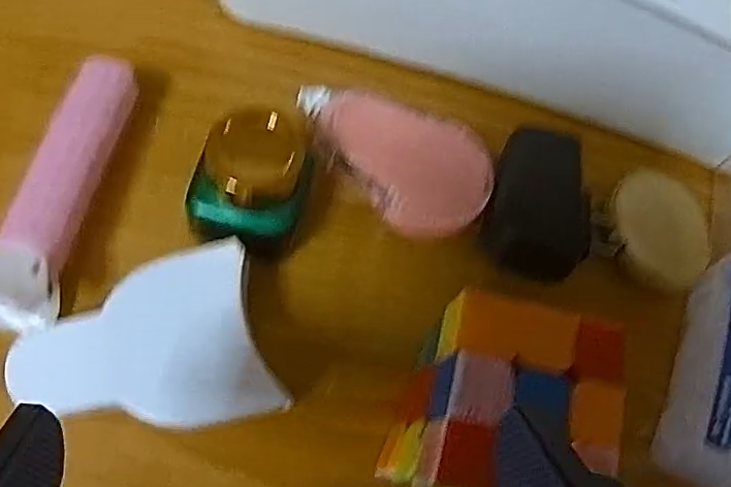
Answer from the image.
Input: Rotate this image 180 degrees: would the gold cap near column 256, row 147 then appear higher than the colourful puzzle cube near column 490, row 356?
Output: no
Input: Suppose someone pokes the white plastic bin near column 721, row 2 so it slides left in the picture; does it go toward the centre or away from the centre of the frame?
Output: toward the centre
